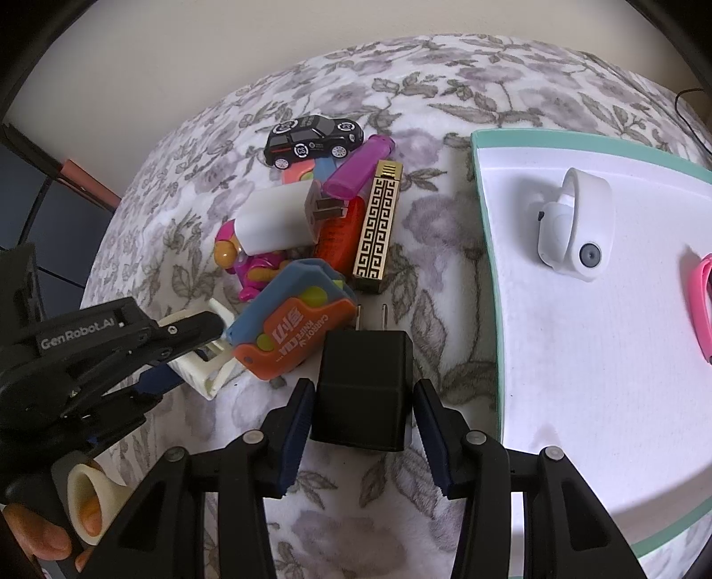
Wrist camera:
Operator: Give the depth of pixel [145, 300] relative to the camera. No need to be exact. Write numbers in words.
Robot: Two hundred forty-nine millimetres
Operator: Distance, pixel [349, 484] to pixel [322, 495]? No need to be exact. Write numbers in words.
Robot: Nineteen millimetres
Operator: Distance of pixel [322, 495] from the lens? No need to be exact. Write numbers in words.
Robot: One hundred twenty-seven millimetres
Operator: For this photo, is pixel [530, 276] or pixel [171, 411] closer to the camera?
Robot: Pixel [530, 276]
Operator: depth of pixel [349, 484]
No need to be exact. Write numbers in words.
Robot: One hundred twenty-four millimetres
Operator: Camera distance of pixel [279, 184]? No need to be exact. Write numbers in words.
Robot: Two hundred seven millimetres
